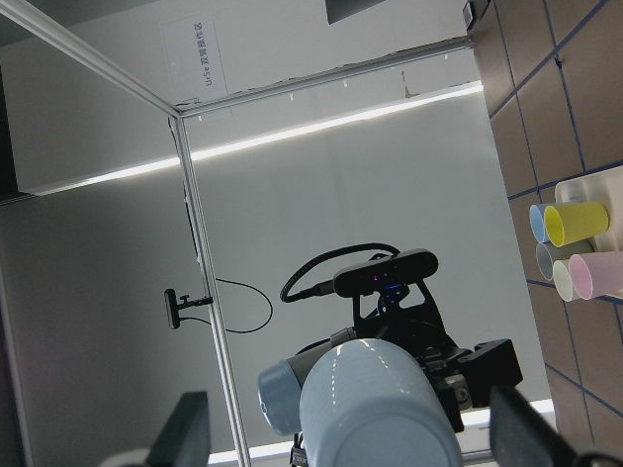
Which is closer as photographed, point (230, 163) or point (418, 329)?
point (418, 329)

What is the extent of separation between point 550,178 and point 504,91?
0.943 feet

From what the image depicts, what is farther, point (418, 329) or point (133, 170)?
point (133, 170)

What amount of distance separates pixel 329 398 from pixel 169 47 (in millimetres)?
2978

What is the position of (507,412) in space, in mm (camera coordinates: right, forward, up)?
(57, 132, -52)

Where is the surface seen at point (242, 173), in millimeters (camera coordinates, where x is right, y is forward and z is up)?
(-400, 2681, 349)

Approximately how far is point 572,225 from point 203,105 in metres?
1.119

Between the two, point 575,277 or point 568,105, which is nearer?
point 575,277

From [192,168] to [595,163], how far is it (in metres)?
1.081

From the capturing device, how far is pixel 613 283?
729mm

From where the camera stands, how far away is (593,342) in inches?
37.50

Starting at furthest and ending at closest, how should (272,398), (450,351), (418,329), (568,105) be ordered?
(568,105) > (272,398) > (418,329) > (450,351)

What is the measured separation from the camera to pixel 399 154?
2544mm

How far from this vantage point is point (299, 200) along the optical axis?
8.610 ft

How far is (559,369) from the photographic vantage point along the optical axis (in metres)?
1.189

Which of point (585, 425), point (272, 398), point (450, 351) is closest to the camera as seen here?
point (450, 351)

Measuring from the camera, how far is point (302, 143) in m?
2.626

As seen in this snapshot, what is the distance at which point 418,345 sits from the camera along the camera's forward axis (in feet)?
1.129

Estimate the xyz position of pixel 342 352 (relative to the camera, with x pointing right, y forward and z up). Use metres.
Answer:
(0.017, 0.253, -0.066)

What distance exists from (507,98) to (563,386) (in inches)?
29.52

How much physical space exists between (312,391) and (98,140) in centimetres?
291.6

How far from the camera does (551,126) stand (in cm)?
94.0

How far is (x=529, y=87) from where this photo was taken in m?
1.003
